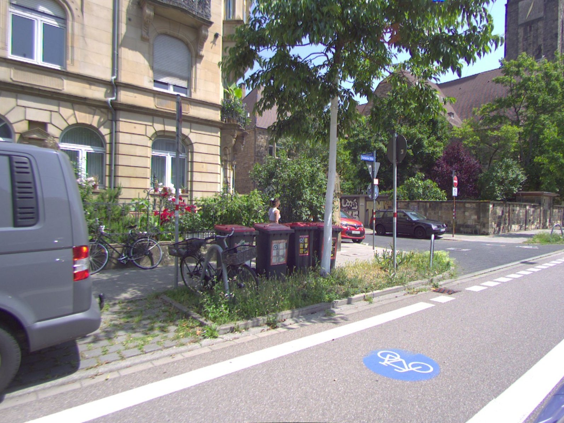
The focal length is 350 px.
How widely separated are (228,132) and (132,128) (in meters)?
3.93

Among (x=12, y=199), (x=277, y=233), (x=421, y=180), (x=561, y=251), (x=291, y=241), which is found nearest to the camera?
(x=12, y=199)

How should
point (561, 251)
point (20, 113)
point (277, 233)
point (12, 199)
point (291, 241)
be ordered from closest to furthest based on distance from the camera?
point (12, 199), point (277, 233), point (291, 241), point (20, 113), point (561, 251)

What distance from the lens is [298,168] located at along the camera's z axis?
413 inches

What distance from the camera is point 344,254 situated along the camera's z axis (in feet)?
34.2

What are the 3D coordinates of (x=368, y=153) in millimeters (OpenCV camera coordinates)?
(3281, -2109, 13051)

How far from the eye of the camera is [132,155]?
13.0 metres

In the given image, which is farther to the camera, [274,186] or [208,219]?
[274,186]

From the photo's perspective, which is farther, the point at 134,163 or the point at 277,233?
the point at 134,163

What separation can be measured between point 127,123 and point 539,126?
108ft

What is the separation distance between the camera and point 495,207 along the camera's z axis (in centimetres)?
1901

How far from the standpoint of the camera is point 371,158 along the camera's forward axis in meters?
12.6

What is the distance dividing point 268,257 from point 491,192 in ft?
80.8

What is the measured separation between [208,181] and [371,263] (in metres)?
8.73

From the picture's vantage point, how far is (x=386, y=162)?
27573 mm

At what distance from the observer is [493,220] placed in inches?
745

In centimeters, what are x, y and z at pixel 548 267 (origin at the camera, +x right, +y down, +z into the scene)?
(705, 143, 901)

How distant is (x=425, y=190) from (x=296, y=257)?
19.5m

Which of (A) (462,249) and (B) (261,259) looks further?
(A) (462,249)

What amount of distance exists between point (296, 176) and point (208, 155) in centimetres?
564

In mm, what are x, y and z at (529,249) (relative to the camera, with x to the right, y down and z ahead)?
(9244, 1376, 12744)

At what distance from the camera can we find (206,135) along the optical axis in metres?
14.7

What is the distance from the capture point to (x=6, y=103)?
10.9 metres
